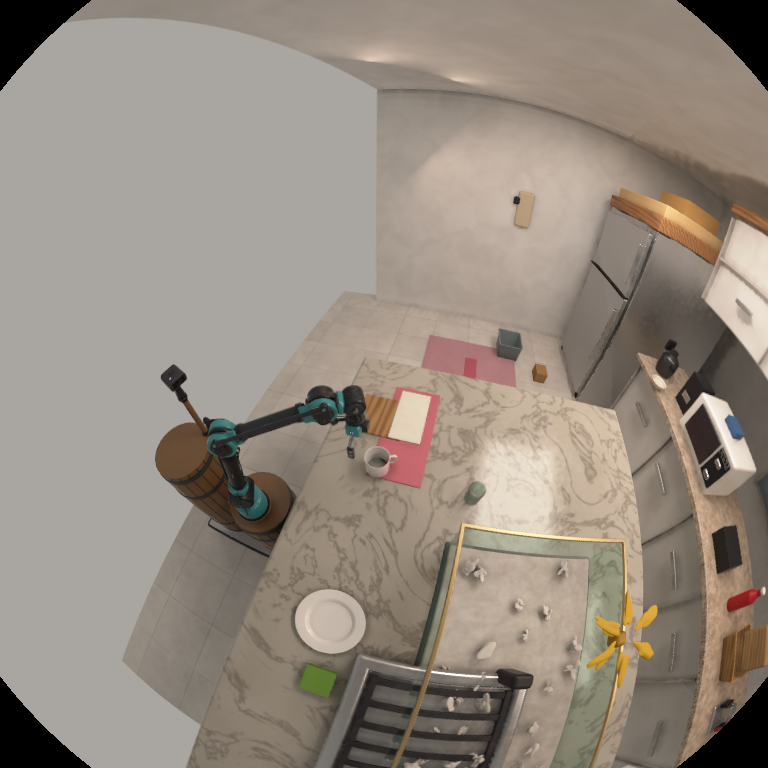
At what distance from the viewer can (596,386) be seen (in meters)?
2.619

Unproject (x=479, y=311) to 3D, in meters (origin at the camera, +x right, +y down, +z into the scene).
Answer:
(1.342, -1.019, 3.854)

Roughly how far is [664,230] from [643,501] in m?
2.297

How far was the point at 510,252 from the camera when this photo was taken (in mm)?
3134

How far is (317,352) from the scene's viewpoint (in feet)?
11.075

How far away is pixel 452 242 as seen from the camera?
3283 mm

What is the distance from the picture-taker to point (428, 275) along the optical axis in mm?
3703

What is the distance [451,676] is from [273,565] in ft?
2.590

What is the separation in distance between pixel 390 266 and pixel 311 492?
333.6 centimetres

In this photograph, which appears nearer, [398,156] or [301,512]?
[301,512]

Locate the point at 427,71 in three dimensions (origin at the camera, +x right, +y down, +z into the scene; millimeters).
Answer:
(365, -2624, 1401)

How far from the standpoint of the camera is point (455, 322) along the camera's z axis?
3.872 metres

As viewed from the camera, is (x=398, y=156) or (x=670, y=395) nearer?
(x=670, y=395)

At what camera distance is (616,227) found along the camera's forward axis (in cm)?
199.5

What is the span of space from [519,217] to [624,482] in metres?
2.974

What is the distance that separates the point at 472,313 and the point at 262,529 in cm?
367.9

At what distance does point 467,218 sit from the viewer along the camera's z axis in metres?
3.007

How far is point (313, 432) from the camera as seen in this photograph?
2.579 m

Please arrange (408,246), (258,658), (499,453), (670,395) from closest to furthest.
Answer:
(258,658), (499,453), (670,395), (408,246)

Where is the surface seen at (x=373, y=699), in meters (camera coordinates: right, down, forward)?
(-0.035, 1.063, 0.562)

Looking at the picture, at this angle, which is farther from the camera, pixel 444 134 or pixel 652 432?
pixel 444 134

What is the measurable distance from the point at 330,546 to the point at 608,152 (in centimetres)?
429.5

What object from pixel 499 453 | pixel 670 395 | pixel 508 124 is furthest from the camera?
pixel 508 124
